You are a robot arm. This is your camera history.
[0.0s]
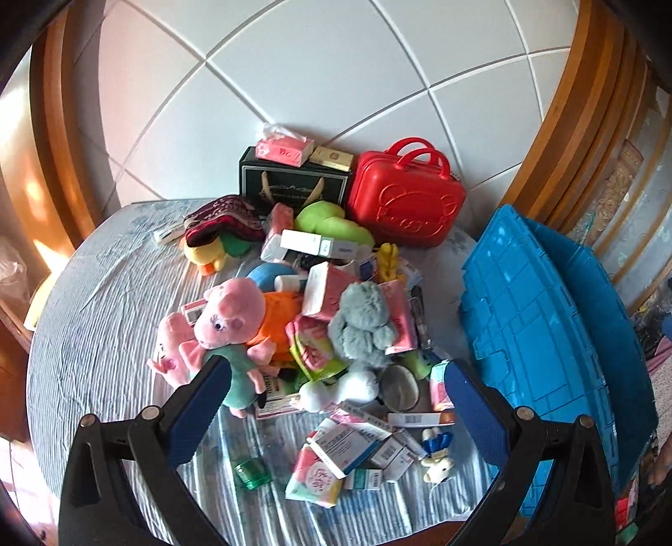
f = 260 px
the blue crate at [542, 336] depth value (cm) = 29.4
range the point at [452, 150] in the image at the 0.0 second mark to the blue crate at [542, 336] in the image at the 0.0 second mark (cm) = 65.8
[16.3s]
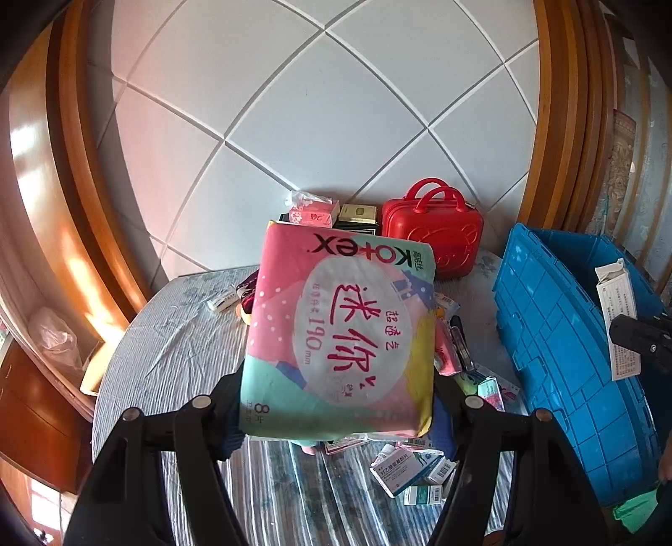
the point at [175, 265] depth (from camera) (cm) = 82.6
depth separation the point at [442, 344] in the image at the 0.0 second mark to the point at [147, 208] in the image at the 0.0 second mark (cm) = 9.4
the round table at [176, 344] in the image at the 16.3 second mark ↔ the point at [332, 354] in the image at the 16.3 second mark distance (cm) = 69.6
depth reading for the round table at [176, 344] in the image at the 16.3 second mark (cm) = 60.4
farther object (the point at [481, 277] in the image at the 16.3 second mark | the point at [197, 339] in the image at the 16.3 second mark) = point at [481, 277] in the image at the 16.3 second mark
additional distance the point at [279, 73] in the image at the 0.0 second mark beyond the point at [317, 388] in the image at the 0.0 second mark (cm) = 10.9
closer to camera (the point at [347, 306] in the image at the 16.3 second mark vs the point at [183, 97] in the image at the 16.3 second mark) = point at [347, 306] in the image at the 16.3 second mark
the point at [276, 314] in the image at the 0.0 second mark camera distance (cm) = 39.1
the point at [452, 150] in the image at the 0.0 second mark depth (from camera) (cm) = 69.8
